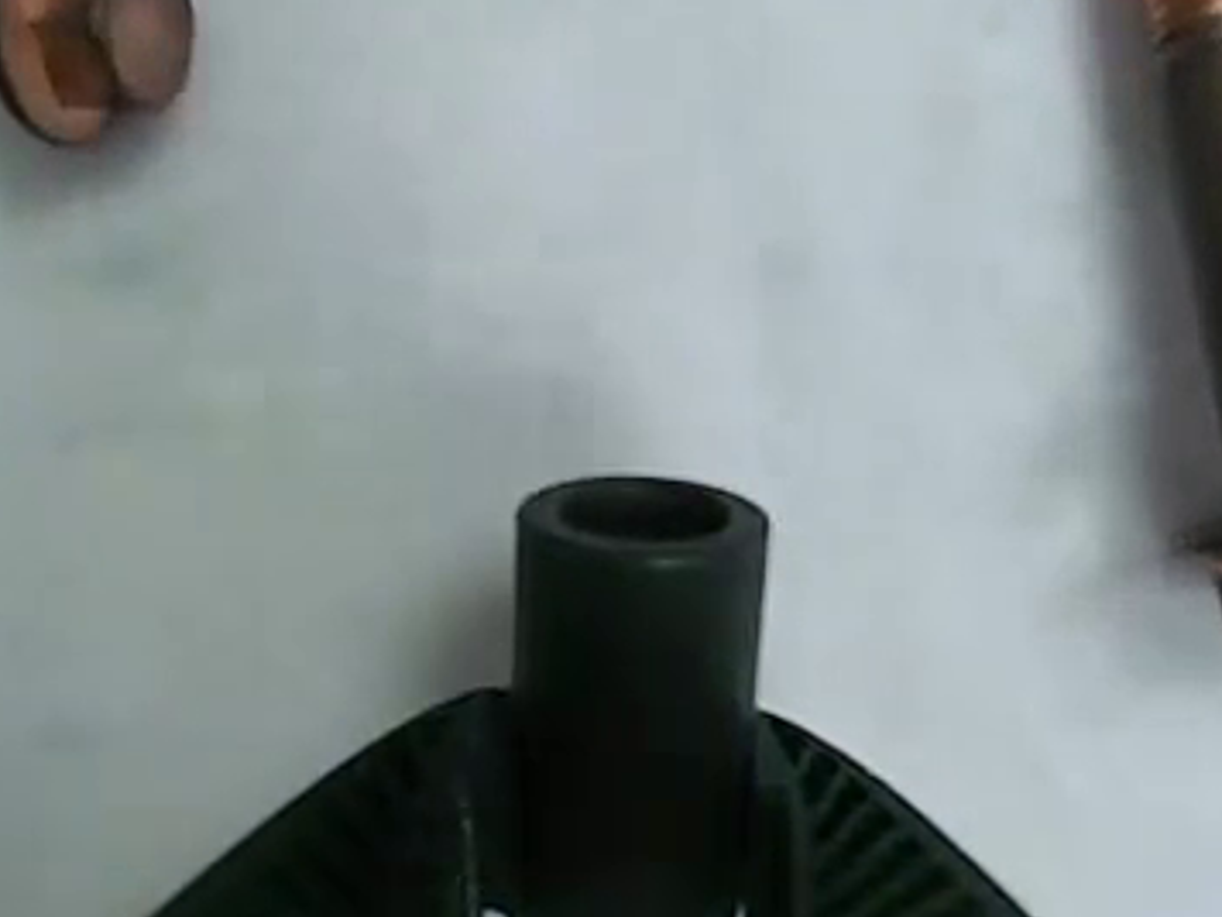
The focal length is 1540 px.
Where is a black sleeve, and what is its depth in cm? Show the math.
Location: (640, 705)
Opposite edges: (514, 727), (761, 738)
Apparent size = √((761 - 514)² + (738 - 727)²) = 247 px
True size ≈ 2.0 cm
Depth = focal length × true size / apparent size = 1540 × 2.0 / 247 = 12.5 cm
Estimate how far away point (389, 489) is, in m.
0.143
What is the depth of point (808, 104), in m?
0.135
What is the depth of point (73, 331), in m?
0.146
